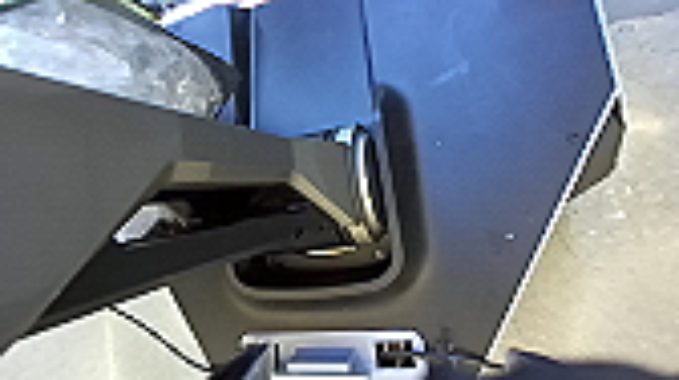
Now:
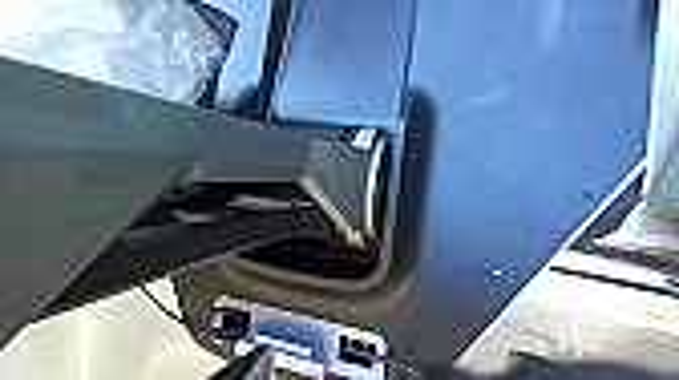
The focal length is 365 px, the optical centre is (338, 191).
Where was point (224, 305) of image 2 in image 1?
[249, 343]
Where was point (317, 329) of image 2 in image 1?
[349, 342]
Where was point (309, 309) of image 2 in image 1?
[335, 324]
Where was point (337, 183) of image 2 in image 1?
[327, 179]
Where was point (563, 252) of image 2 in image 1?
[566, 198]
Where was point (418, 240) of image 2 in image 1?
[423, 224]
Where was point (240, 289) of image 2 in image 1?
[261, 322]
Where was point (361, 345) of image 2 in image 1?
[398, 347]
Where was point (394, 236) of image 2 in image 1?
[398, 222]
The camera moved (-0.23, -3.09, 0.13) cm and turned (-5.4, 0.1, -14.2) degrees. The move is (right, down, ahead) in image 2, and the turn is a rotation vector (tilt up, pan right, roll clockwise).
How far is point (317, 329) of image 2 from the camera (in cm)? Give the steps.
Same point in image 1: (349, 342)
Lens distortion: small
Corrected for the turn = (349, 342) rotated by (5.4, -0.1, 14.2) degrees = (316, 302)
Parallax in y = 302 − 329 = -27 px
Pixels from centre = 302 − 191 = 111 px
Depth = (focal length × move down − pixels from centre × move ahead) / parallax = (365 × (-3.09) − 111 × 0.13) / (-27) = (-1127.85 − 14.43) / (-27) = -1142.28 / (-27) = 42.3 cm
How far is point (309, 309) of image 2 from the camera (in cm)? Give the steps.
Same point in image 1: (335, 324)
Lens distortion: small
Corrected for the turn = (335, 324) rotated by (5.4, -0.1, 14.2) degrees = (307, 282)
Parallax in y = 282 − 309 = -27 px
Pixels from centre = 282 − 191 = 91 px
Depth = (focal length × move down − pixels from centre × move ahead) / parallax = (365 × (-3.09) − 91 × 0.13) / (-27) = (-1127.85 − 11.83) / (-27) = -1139.68 / (-27) = 42.2 cm
